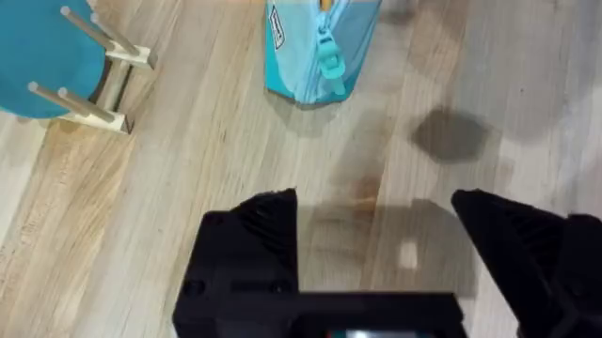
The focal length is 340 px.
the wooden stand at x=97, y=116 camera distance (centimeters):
29.3
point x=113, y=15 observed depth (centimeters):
34.8
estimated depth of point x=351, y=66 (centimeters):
27.6
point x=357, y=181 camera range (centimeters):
29.7
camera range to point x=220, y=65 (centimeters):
32.9
